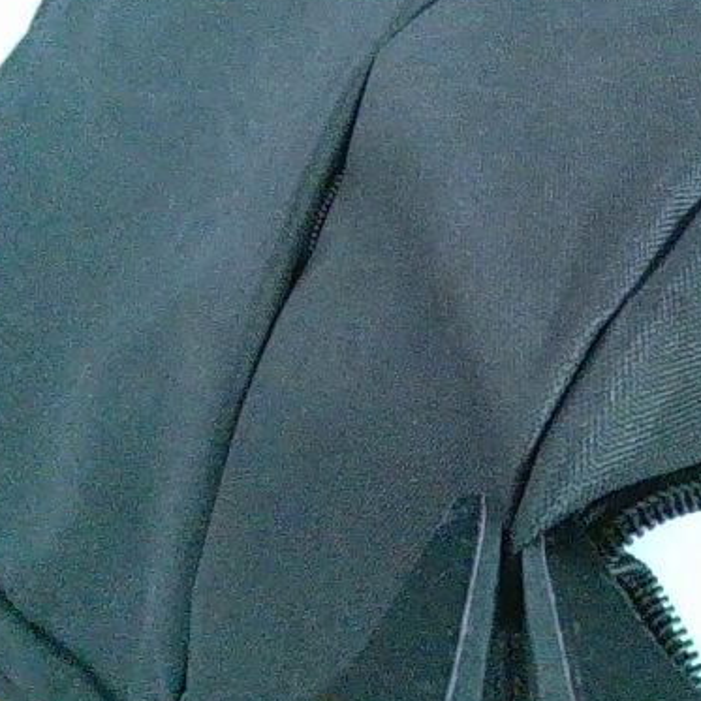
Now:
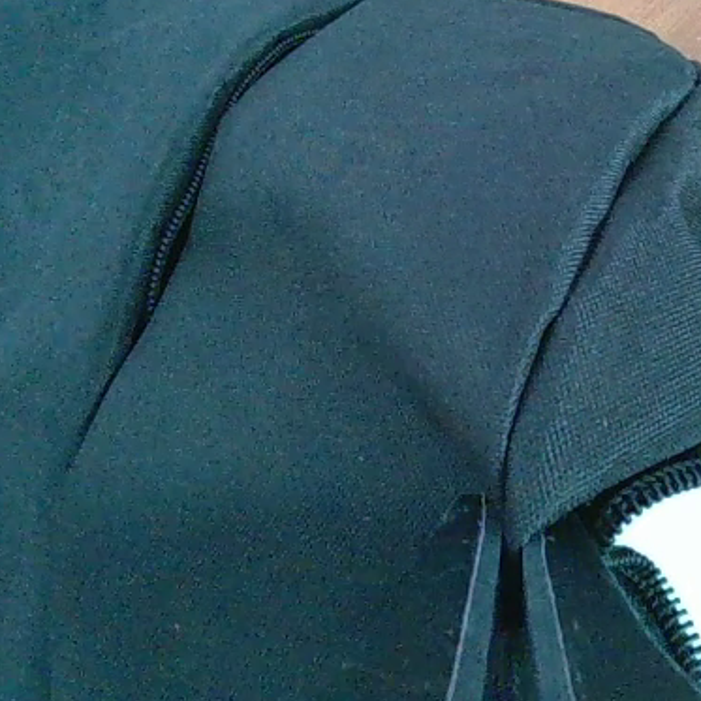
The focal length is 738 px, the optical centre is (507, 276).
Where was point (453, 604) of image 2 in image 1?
on the gripper
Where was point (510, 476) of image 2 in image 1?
on the gripper
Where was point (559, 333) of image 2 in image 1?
moved
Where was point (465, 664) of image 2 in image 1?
on the gripper
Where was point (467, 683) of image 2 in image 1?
on the gripper
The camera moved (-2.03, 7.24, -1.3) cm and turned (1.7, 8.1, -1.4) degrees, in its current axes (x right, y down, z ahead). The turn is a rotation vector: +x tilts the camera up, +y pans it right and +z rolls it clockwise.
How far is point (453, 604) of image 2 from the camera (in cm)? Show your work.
In image 1: it moves with the camera, so can't triangulate
Depth by eye: about 6.7 cm
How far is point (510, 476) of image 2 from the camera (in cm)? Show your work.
In image 1: it moves with the camera, so can't triangulate
Depth by eye: about 9.4 cm
